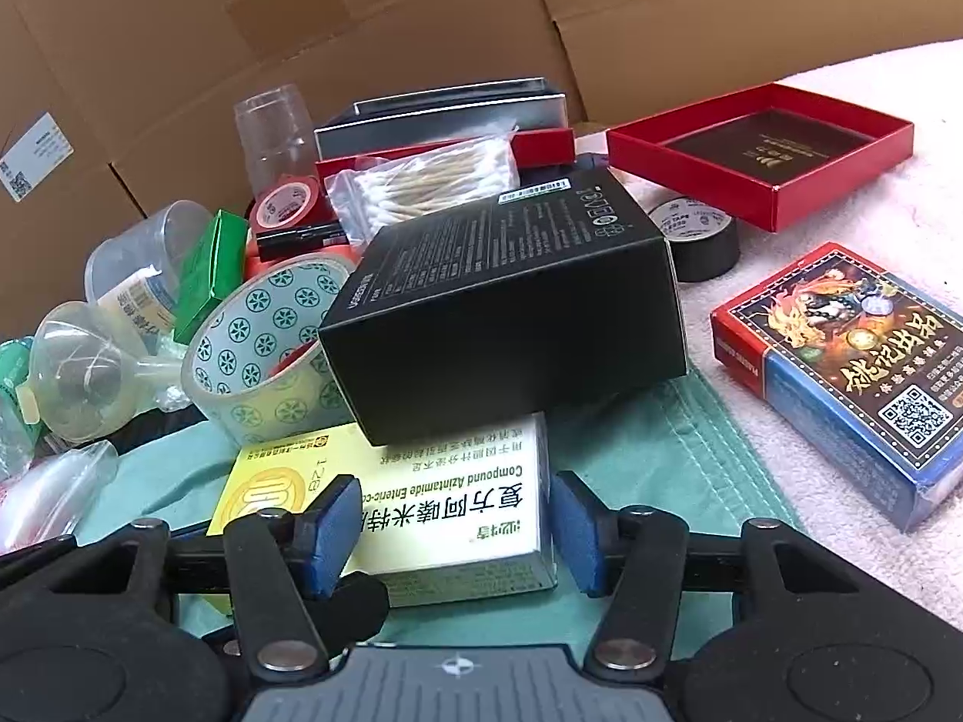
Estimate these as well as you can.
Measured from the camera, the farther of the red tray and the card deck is the red tray.
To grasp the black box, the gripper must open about 97 mm.
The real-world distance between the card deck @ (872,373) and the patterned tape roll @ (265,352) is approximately 253 mm.
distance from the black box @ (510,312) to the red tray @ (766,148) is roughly 187 mm
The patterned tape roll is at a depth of 273 mm.
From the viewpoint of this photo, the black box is 150 mm away.
